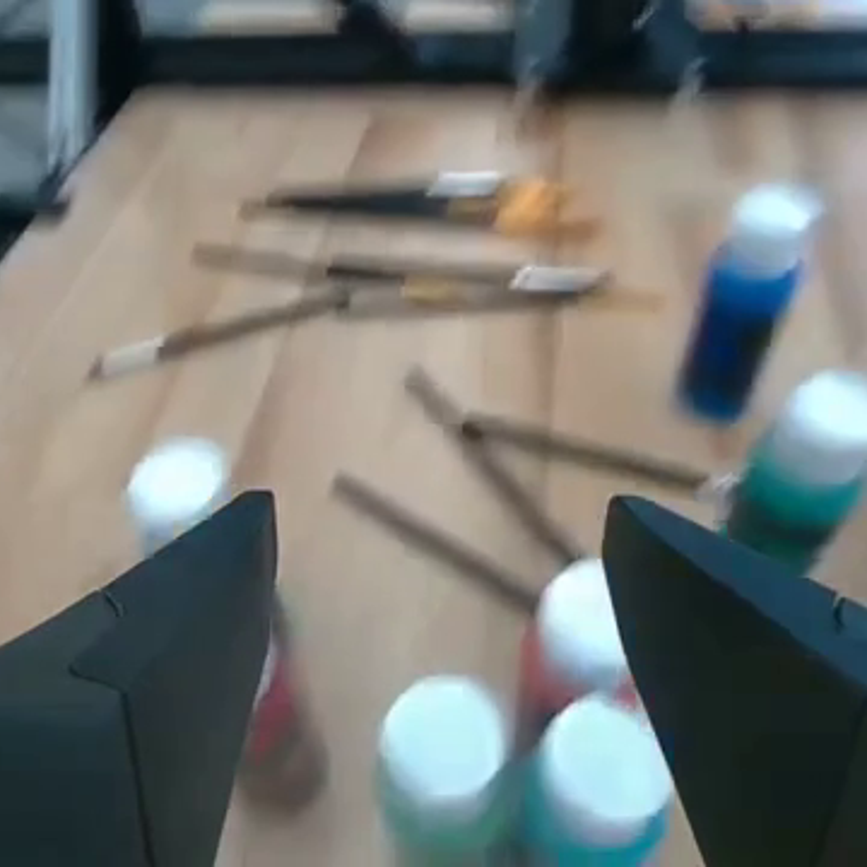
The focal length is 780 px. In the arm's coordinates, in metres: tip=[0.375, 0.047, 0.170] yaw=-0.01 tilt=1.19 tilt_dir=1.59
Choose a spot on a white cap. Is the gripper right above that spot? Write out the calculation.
White cap: at (441, 730)
Where the gripper would land: (458, 796)
Offset right in the picture: about -0.002 m
Offset up in the picture: about 0.014 m
Picture right, in the arm's axes = (cos(yaw), sin(yaw)) = (cos(-0.01), sin(-0.01)) = (1.000, -0.010)
Picture up, in the arm's axes = (-sin(yaw), cos(yaw)) = (0.010, 1.000)
Move = offset right * picture right + offset up * picture up = -0.002 * (1.000, -0.010) + 0.014 * (0.010, 1.000) = (-0.002, 0.014) m
Target = tip + move = (0.375, 0.047) + (-0.002, 0.014) = (0.373, 0.061) m
Length of the move = sqrt((-0.002)^2 + 0.014^2) = 0.014 m
Lined up (within 0.02 m)? 0.014 < 0.02, so yes
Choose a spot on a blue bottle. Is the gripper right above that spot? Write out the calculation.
Blue bottle: at (757, 261)
Where the gripper would land: (458, 796)
Offset right in the picture: about 0.124 m
Offset up in the picture: about 0.190 m
Picture right, in the arm's axes = (cos(yaw), sin(yaw)) = (cos(-0.01), sin(-0.01)) = (1.000, -0.010)
Picture up, in the arm's axes = (-sin(yaw), cos(yaw)) = (0.010, 1.000)
Move = offset right * picture right + offset up * picture up = 0.124 * (1.000, -0.010) + 0.190 * (0.010, 1.000) = (0.126, 0.189) m
Target = tip + move = (0.375, 0.047) + (0.126, 0.189) = (0.501, 0.236) m
Length of the move = sqrt(0.126^2 + 0.189^2) = 0.227 m
Lined up (within 0.02 m)? 0.227 >= 0.02, so no
